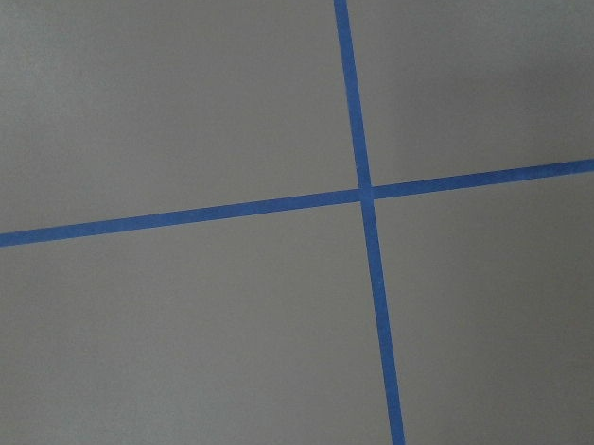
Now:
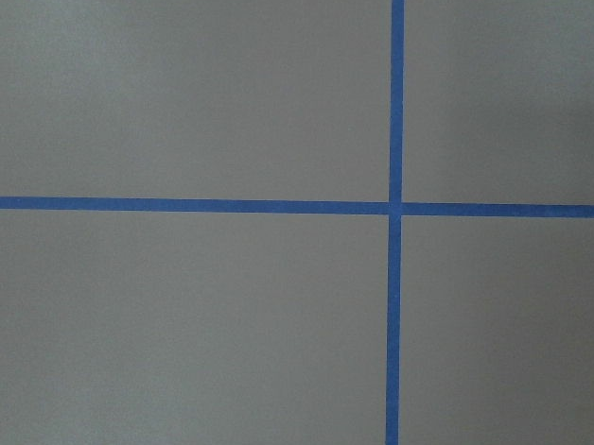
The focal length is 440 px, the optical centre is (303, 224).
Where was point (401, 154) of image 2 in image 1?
[364, 137]
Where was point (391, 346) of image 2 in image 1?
[381, 333]
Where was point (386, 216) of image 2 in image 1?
[358, 203]
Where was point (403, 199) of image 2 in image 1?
[372, 184]
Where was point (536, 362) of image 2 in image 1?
[527, 326]
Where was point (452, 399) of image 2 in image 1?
[450, 376]
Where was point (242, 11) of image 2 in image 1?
[178, 11]
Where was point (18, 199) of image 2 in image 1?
out of view
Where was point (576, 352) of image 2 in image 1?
[564, 311]
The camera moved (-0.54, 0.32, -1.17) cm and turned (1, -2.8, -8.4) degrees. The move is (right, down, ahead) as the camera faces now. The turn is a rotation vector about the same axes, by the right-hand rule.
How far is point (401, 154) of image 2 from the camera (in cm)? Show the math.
Same point in image 1: (364, 137)
Lens distortion: small
Corrected for the turn = (364, 137) rotated by (-1, 2.8, 8.4) degrees = (397, 156)
Shift in x = 397 - 401 = -4 px, too small to triangulate
Depth ≈ 34.6 cm
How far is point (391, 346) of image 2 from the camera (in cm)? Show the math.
Same point in image 1: (381, 333)
Lens distortion: small
Corrected for the turn = (381, 333) rotated by (-1, 2.8, 8.4) degrees = (386, 354)
Shift in y = 354 - 346 = 8 px, too small to triangulate
Depth ≈ 34.4 cm
